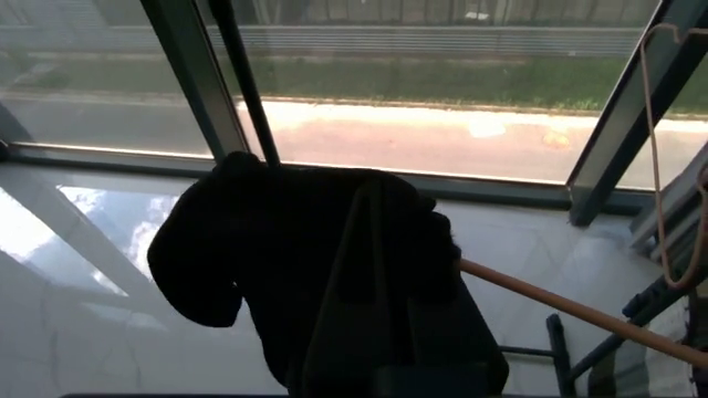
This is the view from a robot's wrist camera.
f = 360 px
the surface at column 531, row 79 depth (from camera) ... 121cm
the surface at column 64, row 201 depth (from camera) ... 173cm
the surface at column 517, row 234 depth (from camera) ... 145cm
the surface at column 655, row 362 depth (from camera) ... 79cm
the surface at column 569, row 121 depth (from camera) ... 131cm
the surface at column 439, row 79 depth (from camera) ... 126cm
